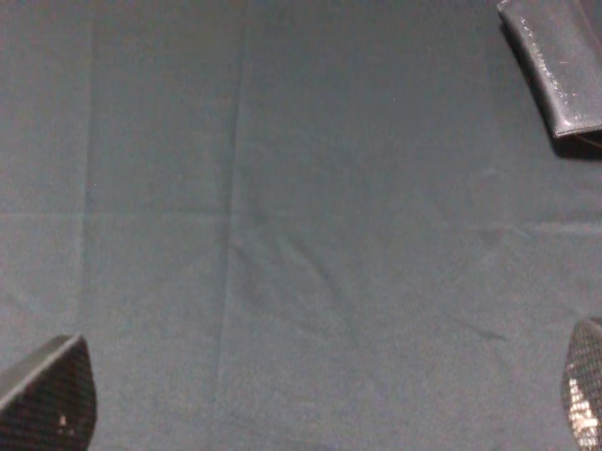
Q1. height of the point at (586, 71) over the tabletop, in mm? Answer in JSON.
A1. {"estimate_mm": 27}

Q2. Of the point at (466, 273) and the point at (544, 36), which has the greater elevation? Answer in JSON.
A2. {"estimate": "point at (544, 36)"}

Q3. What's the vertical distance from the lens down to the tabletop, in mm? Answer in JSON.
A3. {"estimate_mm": 345}

